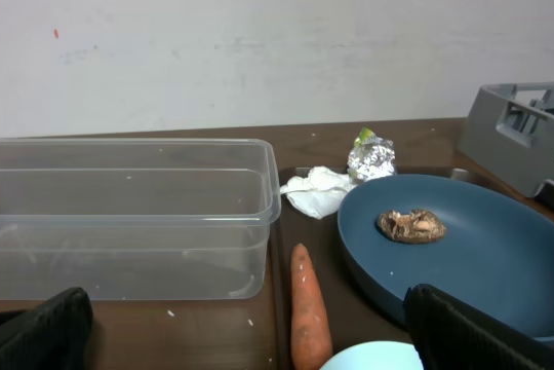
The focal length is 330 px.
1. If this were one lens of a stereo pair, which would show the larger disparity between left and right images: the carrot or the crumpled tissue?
the carrot
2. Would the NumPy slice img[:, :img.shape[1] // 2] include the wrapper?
no
